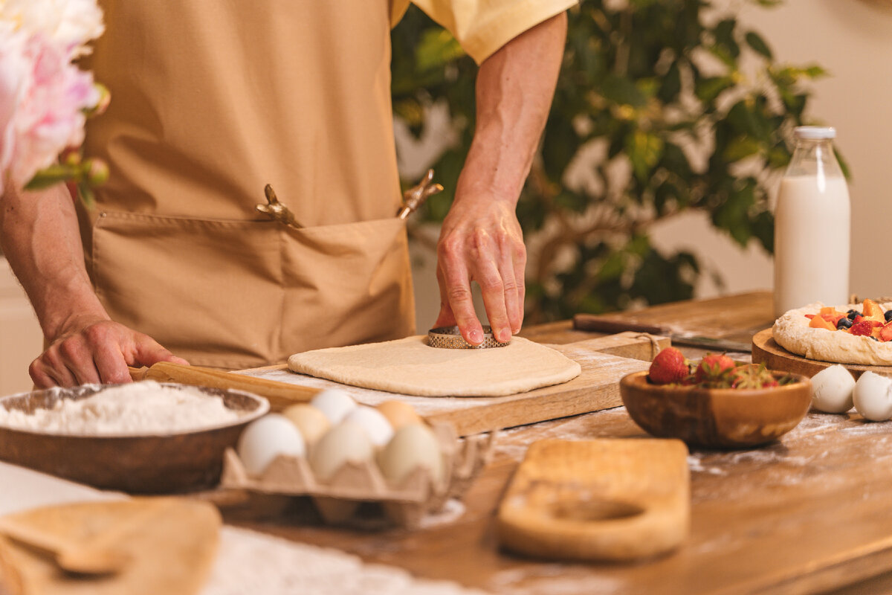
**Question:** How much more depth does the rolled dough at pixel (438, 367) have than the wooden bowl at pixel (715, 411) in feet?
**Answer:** About 0.9 ft.

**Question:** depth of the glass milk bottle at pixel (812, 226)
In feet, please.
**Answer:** About 5.7 ft.

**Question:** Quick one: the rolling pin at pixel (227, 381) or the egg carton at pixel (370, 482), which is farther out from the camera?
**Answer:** The rolling pin.

